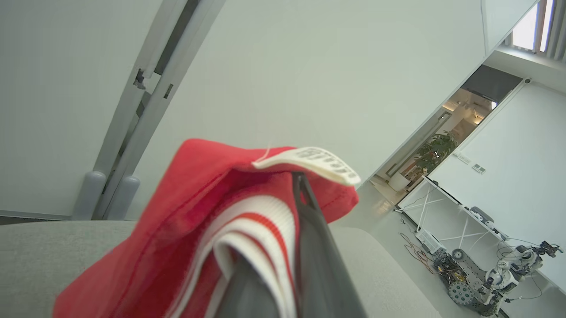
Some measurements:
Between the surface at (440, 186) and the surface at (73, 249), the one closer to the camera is the surface at (73, 249).
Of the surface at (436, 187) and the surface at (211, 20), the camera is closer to the surface at (211, 20).
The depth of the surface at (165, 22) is 393 millimetres.
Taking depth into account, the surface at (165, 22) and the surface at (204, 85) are 136 millimetres apart.
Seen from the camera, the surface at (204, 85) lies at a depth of 492 millimetres.
